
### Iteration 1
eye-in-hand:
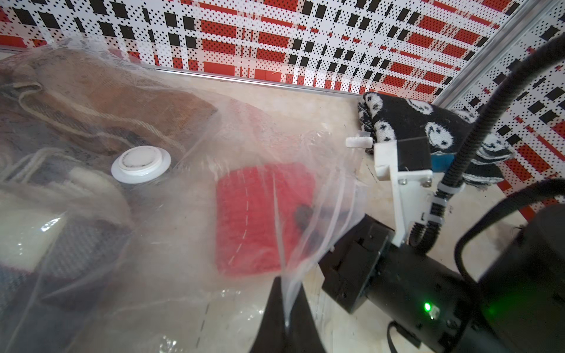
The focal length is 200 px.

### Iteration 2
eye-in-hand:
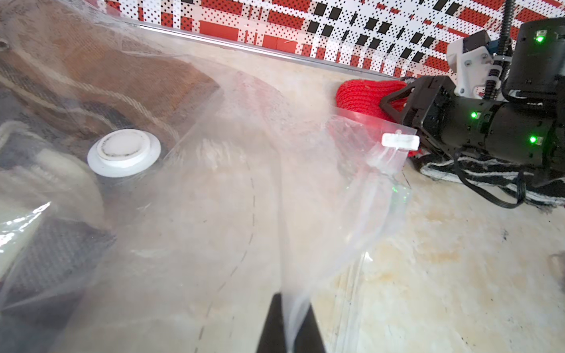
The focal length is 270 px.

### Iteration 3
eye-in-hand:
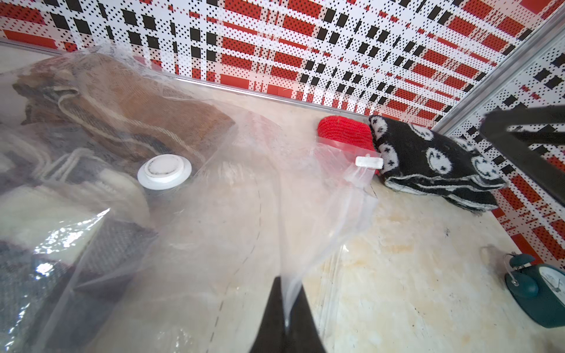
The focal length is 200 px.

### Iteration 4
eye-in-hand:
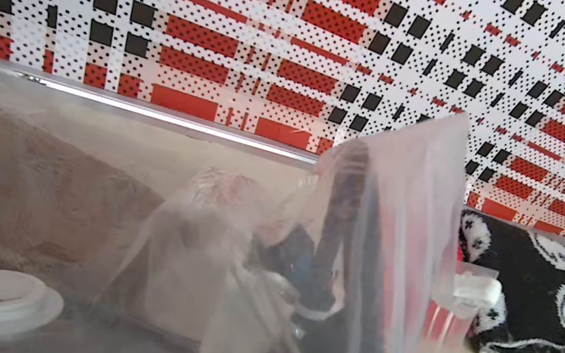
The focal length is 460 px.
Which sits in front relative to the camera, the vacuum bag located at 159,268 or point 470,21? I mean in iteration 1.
The vacuum bag located at 159,268.
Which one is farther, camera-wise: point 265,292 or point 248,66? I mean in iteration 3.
Point 248,66.
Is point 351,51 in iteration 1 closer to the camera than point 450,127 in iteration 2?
No.
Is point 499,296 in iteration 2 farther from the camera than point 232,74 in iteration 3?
No.
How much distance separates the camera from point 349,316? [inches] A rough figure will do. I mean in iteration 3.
Approx. 10 in.
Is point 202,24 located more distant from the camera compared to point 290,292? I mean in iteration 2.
Yes.
